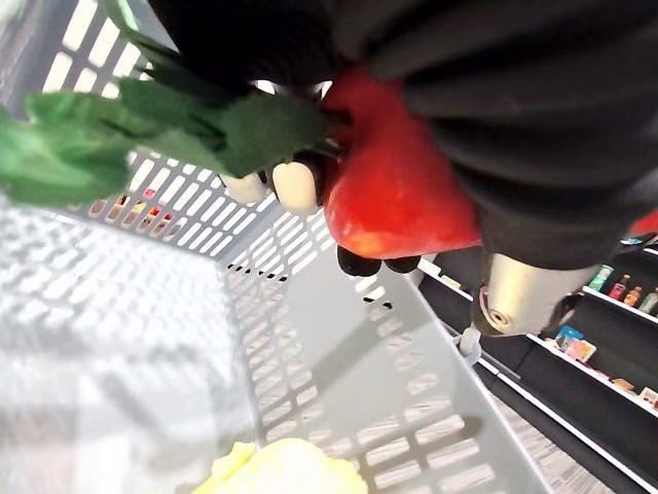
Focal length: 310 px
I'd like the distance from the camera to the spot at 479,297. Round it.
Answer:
11 centimetres
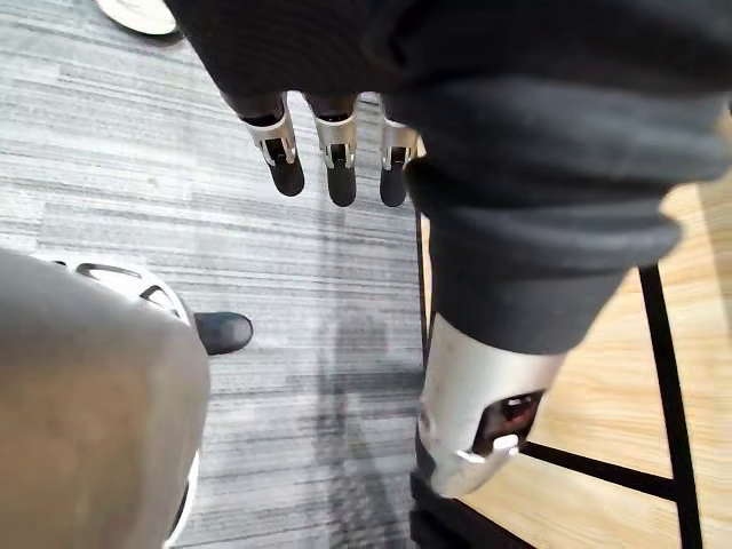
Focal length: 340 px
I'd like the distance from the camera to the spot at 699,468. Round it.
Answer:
26 centimetres
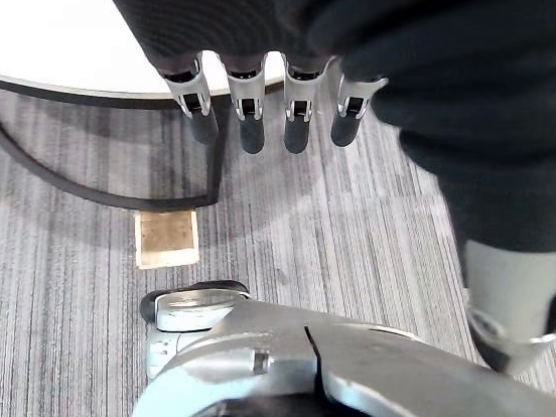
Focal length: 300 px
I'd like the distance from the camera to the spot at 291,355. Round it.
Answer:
9 centimetres
